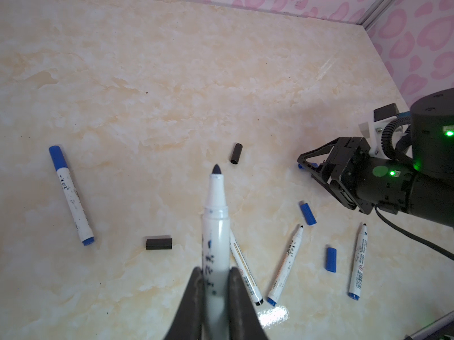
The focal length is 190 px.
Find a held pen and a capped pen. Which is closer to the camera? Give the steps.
Held pen: pixel (216, 229), depth ≈ 8.1 cm
Capped pen: pixel (71, 194), depth ≈ 25.0 cm
Comparison: 8.1 < 25.0
Answer: held pen
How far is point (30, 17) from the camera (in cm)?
33.6
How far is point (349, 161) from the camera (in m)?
0.246
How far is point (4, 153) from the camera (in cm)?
25.8
